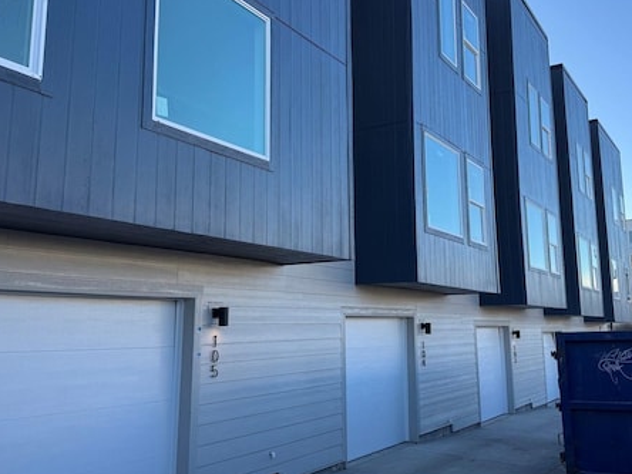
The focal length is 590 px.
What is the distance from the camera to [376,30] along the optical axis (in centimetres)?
917

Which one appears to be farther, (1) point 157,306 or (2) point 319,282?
(2) point 319,282

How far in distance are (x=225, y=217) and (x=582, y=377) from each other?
157 inches

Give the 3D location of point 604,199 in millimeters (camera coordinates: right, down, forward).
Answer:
(11248, -1446, 22747)

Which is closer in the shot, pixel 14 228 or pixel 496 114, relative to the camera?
pixel 14 228

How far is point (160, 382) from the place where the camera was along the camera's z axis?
5743 millimetres

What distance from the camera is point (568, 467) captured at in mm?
5999

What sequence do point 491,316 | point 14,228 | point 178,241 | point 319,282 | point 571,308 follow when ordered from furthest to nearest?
point 571,308 → point 491,316 → point 319,282 → point 178,241 → point 14,228

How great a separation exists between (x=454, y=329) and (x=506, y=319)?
121 inches

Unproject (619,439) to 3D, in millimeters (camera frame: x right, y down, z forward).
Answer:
(3000, 1992, 5806)

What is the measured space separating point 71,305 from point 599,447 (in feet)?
17.0

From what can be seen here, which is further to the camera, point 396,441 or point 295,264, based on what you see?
point 396,441

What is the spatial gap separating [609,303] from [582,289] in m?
5.12

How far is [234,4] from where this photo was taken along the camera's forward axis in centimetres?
556

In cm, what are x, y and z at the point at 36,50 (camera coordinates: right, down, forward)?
(-174, -116, 373)

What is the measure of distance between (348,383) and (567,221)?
11.8 meters

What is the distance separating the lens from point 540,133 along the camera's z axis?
15.0 metres

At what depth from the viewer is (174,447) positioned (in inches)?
226

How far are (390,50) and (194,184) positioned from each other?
5.16 meters

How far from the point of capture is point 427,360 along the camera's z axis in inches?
400

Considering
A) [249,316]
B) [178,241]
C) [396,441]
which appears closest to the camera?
[178,241]

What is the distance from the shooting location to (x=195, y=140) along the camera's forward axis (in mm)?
4946

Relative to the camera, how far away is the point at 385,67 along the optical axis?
8951 mm
